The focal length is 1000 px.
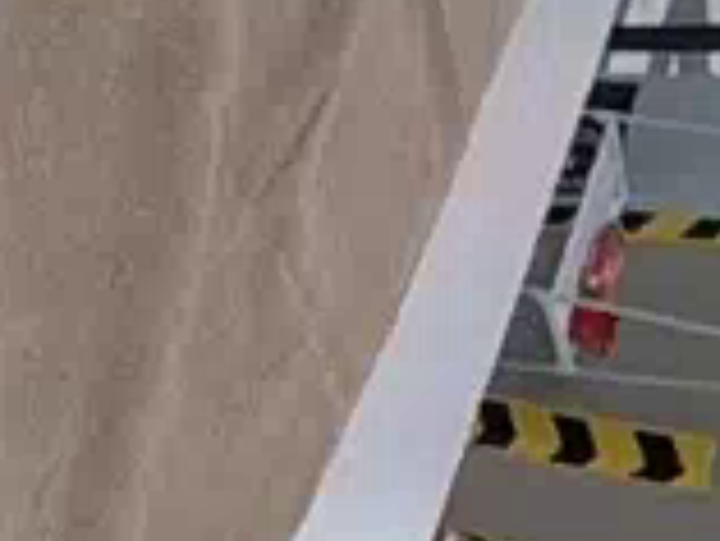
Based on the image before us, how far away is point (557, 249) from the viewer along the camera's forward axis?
2.66 meters

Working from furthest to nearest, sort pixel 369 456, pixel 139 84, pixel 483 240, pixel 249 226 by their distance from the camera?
pixel 483 240 → pixel 369 456 → pixel 249 226 → pixel 139 84

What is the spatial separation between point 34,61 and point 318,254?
183 mm

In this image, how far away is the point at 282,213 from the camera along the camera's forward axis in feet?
1.40

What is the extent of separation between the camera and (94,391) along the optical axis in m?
0.34

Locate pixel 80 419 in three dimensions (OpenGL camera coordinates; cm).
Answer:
(-9.7, -5.1, -33.6)

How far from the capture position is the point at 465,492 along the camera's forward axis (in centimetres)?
276.3

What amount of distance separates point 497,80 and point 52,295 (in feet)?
1.37

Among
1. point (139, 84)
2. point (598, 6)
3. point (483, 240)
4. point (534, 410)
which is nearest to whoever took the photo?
point (139, 84)

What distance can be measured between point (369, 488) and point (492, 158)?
0.25 metres

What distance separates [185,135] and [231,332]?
0.08 m

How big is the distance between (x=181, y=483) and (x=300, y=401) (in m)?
0.08

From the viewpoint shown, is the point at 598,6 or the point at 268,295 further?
the point at 598,6

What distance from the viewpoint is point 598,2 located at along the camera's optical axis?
864mm

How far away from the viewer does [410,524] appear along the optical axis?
0.62 metres

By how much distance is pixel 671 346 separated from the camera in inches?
94.26

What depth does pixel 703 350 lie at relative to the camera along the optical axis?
2368 millimetres

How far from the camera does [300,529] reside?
1.609 ft

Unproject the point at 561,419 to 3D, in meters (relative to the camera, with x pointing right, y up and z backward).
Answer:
(0.462, -0.347, -2.364)

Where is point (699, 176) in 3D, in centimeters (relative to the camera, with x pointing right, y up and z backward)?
(87.7, 24.5, -267.7)

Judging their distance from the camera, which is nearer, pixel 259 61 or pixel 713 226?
pixel 259 61

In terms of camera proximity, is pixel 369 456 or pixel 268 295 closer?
pixel 268 295

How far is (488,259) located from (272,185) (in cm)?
29.8
